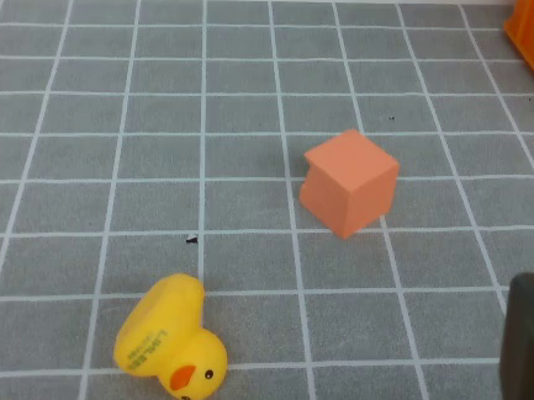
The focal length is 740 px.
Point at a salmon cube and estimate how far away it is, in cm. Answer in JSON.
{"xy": [349, 181], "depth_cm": 37.5}
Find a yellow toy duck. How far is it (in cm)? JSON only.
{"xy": [172, 342], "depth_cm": 30.0}
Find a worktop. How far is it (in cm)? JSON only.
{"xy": [68, 143], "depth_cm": 44.3}
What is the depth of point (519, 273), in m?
0.391
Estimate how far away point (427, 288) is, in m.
0.388
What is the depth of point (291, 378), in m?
0.342
